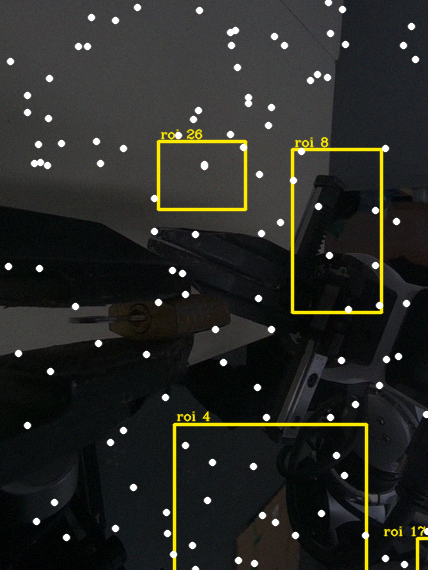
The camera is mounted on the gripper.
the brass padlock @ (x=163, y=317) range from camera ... 8.9 cm
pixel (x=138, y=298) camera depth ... 7.1 cm
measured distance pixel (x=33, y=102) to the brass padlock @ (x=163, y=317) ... 18.5 cm
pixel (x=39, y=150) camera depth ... 20.8 cm
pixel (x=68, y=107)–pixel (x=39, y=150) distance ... 3.4 cm
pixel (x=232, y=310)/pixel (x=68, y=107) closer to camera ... Pixel (x=232, y=310)
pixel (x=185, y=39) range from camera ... 28.2 cm
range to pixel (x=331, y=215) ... 15.9 cm
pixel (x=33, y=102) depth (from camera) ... 20.2 cm
